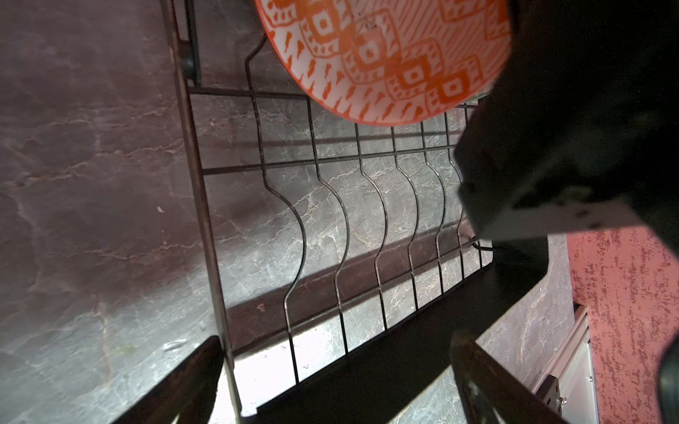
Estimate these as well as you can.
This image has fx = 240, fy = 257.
Please report the distance between the lens and the spot at pixel (404,306). Answer: Approx. 8.8 in
Please report the distance between the lens and the spot at pixel (94,127). Answer: Approx. 4.6 in
Please report the distance between the lens and the spot at pixel (396,169). Answer: Approx. 8.7 in
Please report the distance between the lens and the spot at pixel (585,353). Answer: Approx. 19.5 in
Please report the distance between the lens and the spot at pixel (253,170). Answer: Approx. 6.1 in
Please report the distance between the lens and the spot at pixel (258,402). Answer: Approx. 6.1 in
Range to the spot at pixel (596,249)? Answer: Approx. 18.8 in
